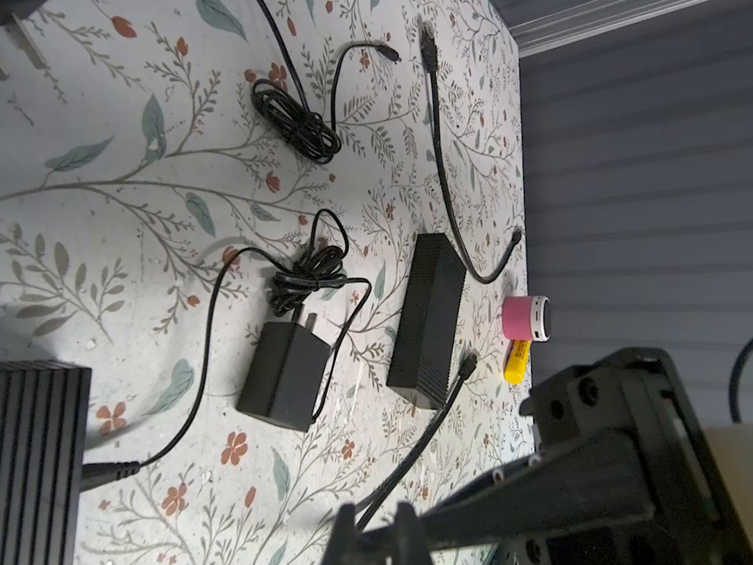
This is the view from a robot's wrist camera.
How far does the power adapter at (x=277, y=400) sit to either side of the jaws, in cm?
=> left 4.7 centimetres
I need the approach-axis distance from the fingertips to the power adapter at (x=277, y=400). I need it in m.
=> 0.111 metres
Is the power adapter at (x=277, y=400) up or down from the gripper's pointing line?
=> down
